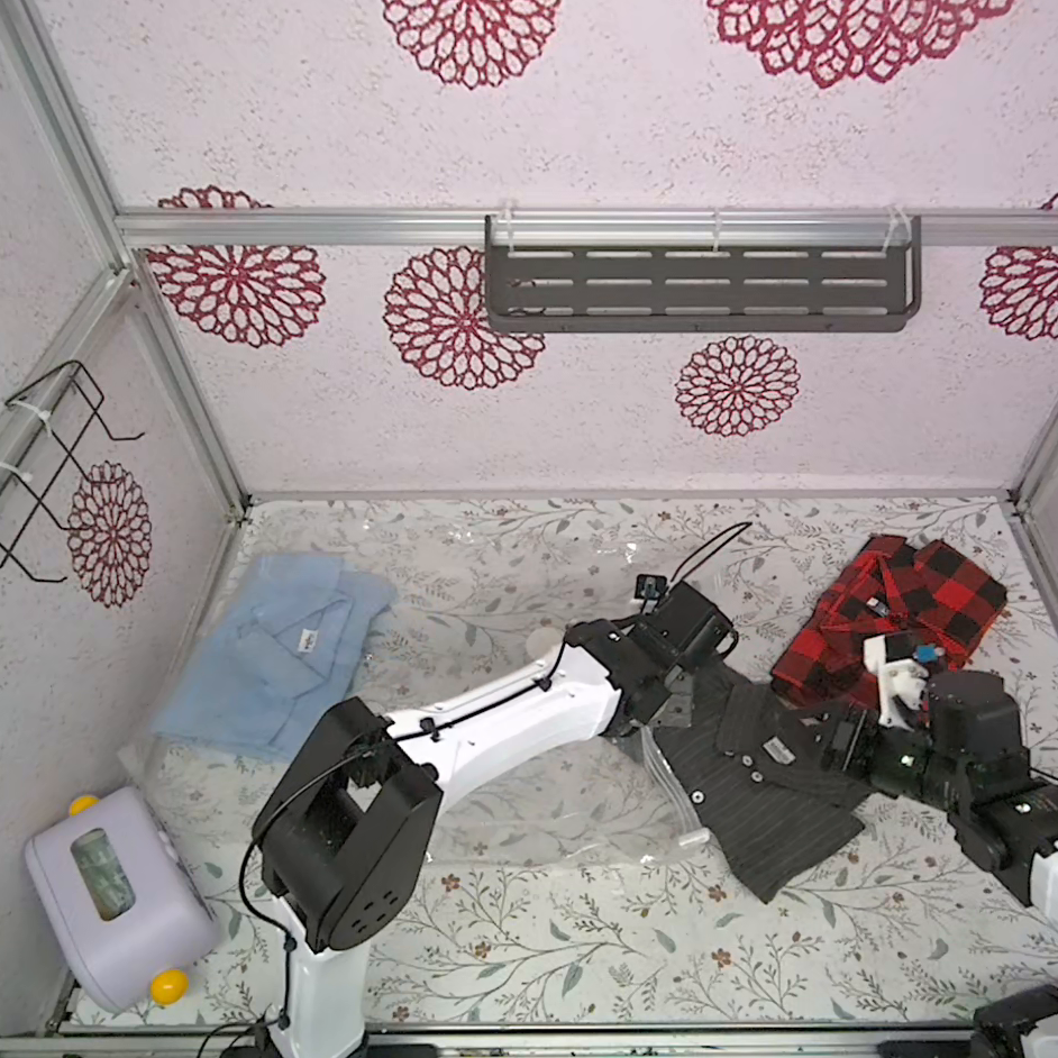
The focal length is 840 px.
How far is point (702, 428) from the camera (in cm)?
120.4
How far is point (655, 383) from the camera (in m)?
1.136
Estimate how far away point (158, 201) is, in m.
0.933
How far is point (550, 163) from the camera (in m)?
0.910
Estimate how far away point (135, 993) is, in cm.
75.9
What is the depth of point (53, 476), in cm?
80.7
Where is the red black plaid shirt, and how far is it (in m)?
(935, 584), 1.089 m
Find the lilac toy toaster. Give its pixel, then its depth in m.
(125, 914), 0.756 m
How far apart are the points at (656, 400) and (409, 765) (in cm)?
77.7
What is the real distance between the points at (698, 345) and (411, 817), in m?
0.802
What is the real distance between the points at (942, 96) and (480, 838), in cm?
91.7
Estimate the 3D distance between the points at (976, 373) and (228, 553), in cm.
108.9
